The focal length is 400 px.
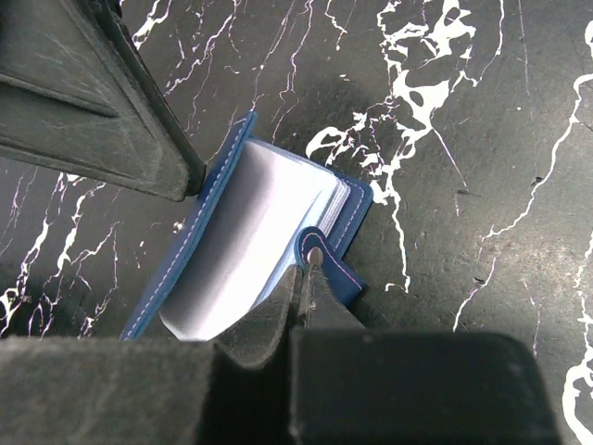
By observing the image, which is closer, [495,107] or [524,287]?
[524,287]

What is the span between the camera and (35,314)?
285mm

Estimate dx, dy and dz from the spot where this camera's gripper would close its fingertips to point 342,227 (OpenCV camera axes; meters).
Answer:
(0.018, -0.017, 0.032)

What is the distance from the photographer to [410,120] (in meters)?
0.182

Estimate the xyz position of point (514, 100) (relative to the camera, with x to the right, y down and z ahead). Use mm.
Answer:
(91, -51, 161)

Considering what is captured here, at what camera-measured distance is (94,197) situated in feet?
0.928

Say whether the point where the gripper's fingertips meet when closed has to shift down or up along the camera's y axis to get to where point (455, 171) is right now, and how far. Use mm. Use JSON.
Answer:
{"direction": "up", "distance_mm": 41}

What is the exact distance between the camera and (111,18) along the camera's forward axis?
0.527 ft

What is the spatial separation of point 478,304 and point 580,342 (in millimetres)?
36

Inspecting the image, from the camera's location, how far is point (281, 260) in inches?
7.12

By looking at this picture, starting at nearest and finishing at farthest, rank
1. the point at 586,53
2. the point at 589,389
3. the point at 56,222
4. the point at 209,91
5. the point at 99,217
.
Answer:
the point at 589,389, the point at 586,53, the point at 209,91, the point at 99,217, the point at 56,222

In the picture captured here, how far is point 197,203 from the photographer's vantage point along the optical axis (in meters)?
0.195

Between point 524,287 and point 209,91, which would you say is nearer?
point 524,287

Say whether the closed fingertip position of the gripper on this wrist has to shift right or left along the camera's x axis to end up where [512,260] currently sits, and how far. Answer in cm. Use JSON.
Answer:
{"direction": "right", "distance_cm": 8.1}

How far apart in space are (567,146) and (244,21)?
0.196 metres

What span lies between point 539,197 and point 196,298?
161 mm

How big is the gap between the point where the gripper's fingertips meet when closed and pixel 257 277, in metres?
0.042

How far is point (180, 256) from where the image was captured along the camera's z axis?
187 millimetres

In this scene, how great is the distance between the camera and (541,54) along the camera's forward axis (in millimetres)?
160

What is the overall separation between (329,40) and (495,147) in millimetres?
108

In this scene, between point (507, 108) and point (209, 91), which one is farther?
point (209, 91)

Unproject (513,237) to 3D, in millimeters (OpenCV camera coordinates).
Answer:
(85, 6, 150)

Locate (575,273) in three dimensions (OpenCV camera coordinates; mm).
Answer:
(101, 19, 137)

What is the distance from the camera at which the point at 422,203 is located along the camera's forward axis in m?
0.171

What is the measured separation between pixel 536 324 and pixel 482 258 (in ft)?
0.100

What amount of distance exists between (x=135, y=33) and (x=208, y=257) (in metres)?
0.199

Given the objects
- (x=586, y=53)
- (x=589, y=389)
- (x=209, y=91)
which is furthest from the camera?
(x=209, y=91)
